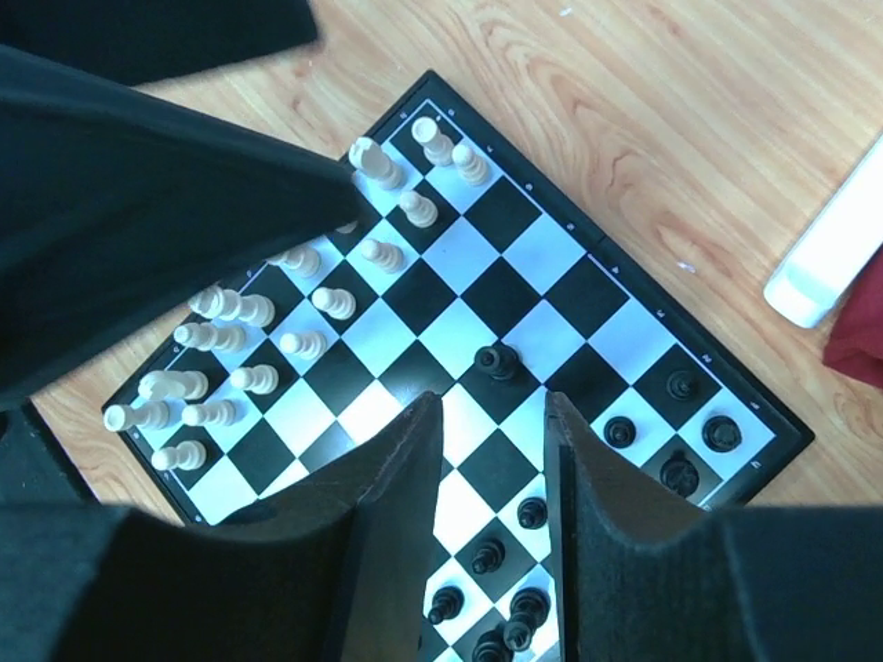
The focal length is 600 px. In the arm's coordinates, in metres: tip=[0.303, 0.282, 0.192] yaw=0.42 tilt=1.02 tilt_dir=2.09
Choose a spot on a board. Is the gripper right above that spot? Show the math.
Board: pixel (515, 276)
Going straight down, the gripper lands at: (555, 409)
Error right in the picture ≈ -0.020 m
Error up in the picture ≈ 0.069 m
Picture right, in the arm's axes = (cos(yaw), sin(yaw)) = (cos(0.42), sin(0.42)) = (0.913, 0.408)
Picture up, in the arm's axes = (-sin(yaw), cos(yaw)) = (-0.408, 0.913)
Move = error right × picture right + error up × picture up = -0.020 × (0.913, 0.408) + 0.069 × (-0.408, 0.913) = (-0.046, 0.055) m
Goal = tip + move = (0.303, 0.282) + (-0.046, 0.055) = (0.257, 0.337) m
Distance to move = √((-0.046)² + 0.055²) = 0.072 m
Lined up (within 0.02 m)? 0.072 ≥ 0.02, so no
